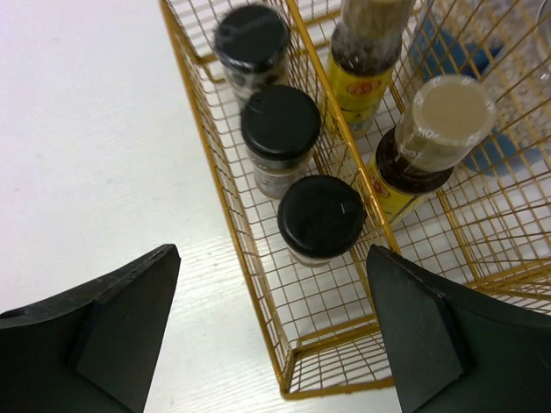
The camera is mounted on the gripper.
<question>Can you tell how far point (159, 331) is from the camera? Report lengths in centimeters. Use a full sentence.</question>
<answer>The camera sees point (159, 331) at a depth of 12.7 centimeters.</answer>
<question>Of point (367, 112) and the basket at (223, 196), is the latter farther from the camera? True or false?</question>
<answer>False</answer>
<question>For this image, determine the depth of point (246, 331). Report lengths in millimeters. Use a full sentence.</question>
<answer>Point (246, 331) has a depth from the camera of 292 millimeters.</answer>
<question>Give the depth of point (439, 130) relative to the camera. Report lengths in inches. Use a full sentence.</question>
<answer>From where the picture was taken, point (439, 130) is about 4.6 inches away.</answer>
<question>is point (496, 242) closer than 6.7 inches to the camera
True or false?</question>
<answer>False</answer>
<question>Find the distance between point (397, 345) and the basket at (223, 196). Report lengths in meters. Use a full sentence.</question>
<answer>The basket at (223, 196) lies at a distance from point (397, 345) of about 0.115 meters.</answer>
